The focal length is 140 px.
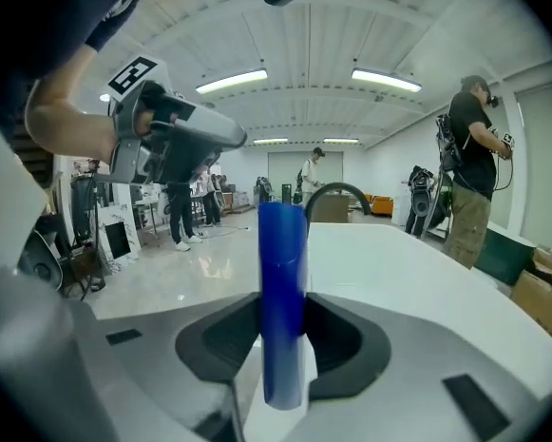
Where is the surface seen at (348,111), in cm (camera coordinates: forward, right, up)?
(302.6, 189.6, 292.8)

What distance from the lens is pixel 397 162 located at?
347.6 cm

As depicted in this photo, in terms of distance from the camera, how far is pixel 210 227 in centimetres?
336.6

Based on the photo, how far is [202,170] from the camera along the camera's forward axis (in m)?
0.177

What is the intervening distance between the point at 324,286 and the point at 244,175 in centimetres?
548.0

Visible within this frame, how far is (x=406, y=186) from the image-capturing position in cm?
274.3

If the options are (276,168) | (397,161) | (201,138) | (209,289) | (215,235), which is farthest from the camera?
(276,168)

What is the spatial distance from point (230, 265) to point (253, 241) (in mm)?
811

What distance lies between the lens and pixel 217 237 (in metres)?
2.666

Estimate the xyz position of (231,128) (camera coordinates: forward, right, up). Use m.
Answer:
(0.139, -0.049, 0.101)

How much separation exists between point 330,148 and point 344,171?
1.059 metres

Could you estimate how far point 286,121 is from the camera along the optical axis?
12.834 ft

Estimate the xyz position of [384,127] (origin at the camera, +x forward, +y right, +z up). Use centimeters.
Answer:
(352.4, 352.8, 308.9)

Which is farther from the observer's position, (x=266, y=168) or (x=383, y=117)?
(x=266, y=168)

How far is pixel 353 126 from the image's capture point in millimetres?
3949

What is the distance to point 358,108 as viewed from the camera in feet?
9.147

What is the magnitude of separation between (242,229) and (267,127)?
362.8 centimetres

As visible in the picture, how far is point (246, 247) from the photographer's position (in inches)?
87.01

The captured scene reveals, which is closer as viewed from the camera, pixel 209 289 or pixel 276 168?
pixel 209 289

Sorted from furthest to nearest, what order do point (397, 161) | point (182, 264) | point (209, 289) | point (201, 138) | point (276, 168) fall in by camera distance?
point (276, 168) > point (397, 161) > point (182, 264) > point (209, 289) > point (201, 138)

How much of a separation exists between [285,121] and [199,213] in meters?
3.697

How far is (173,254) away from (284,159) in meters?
4.876

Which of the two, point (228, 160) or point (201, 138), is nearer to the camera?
point (201, 138)
